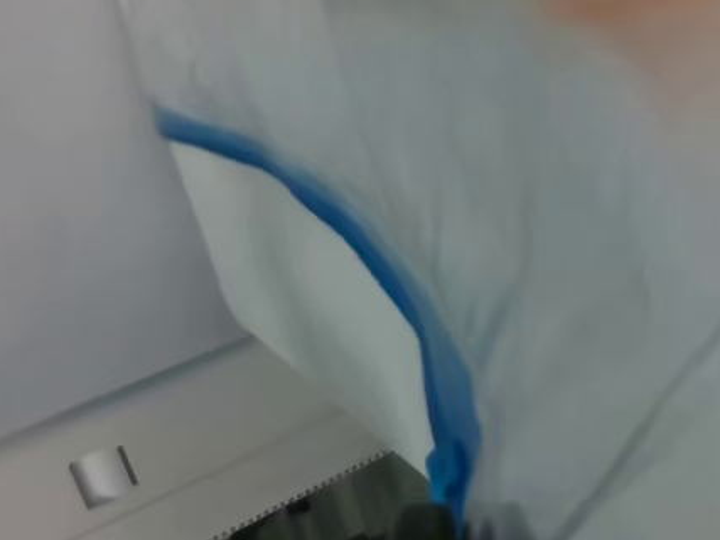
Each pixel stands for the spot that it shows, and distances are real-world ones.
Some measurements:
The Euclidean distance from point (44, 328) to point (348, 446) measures sixty-five centimetres.
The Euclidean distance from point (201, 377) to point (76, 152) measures fifty-two centimetres.
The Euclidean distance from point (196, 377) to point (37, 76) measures fifty-seven centimetres.
